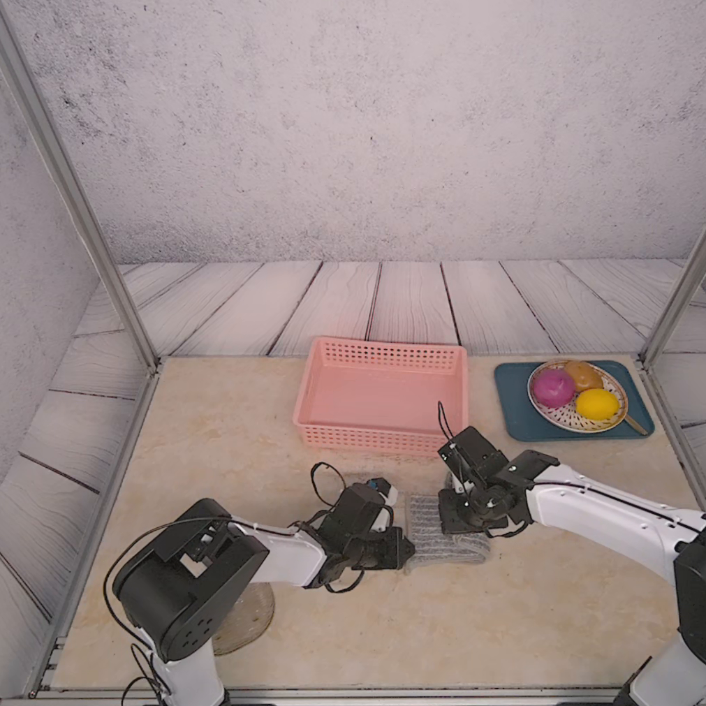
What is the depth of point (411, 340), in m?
1.24
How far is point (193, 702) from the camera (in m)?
0.60
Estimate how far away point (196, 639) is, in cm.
48.5
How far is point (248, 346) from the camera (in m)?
1.25
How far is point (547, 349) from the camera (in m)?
1.27
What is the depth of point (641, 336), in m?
1.24
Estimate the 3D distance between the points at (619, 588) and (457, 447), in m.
0.43
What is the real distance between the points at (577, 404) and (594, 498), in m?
0.57
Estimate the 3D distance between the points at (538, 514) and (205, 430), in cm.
74.2
